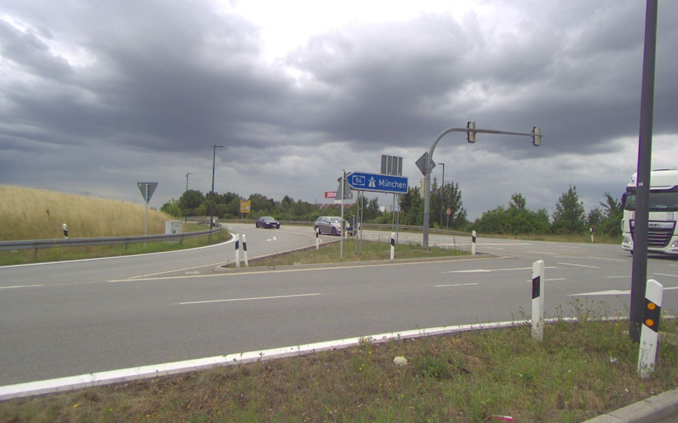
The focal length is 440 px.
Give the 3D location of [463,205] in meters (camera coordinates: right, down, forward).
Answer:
(14.26, -0.62, 51.47)

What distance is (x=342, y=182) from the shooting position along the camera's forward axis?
16476mm

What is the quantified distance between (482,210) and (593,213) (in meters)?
10.4

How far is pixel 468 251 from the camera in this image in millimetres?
18094

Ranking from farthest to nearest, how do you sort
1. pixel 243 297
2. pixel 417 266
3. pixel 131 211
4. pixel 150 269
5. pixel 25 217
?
pixel 131 211, pixel 25 217, pixel 417 266, pixel 150 269, pixel 243 297

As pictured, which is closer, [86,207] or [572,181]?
[86,207]

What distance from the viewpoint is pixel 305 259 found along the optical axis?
51.2 feet

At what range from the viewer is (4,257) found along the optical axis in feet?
46.8

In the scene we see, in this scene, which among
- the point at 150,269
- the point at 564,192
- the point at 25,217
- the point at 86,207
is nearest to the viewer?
the point at 150,269

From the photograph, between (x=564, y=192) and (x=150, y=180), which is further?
(x=564, y=192)

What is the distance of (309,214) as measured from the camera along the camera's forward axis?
256 feet

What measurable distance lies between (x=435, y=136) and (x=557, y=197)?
2985 cm

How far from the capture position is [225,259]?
13400mm

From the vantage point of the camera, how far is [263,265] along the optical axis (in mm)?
13080

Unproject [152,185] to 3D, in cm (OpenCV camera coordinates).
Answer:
(-942, -127, 2149)

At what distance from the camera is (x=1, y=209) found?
21.7 meters

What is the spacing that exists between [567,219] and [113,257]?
139ft

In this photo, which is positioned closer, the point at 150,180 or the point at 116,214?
the point at 150,180

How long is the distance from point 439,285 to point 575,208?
40.6 metres

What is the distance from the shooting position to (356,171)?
19.2 meters

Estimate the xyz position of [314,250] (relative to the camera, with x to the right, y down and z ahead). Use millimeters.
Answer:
(-1140, 1711, 19807)

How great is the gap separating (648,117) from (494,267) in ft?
30.0

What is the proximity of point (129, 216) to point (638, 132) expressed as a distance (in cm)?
2631
